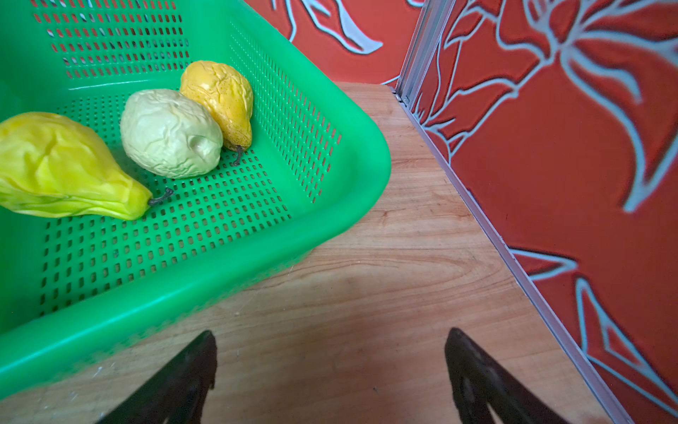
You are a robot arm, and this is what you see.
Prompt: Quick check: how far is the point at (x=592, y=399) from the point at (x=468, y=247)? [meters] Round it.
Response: I'd say 0.12 meters.

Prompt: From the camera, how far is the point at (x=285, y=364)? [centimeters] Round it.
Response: Looks like 15 centimeters.

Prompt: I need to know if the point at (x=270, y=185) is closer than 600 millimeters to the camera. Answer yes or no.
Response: Yes

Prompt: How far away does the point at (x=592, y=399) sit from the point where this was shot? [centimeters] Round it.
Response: 17 centimeters from the camera.

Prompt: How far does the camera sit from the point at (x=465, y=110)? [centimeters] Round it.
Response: It's 35 centimeters away.

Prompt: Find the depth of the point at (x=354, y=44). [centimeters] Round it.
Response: The point at (x=354, y=44) sits about 43 centimeters away.

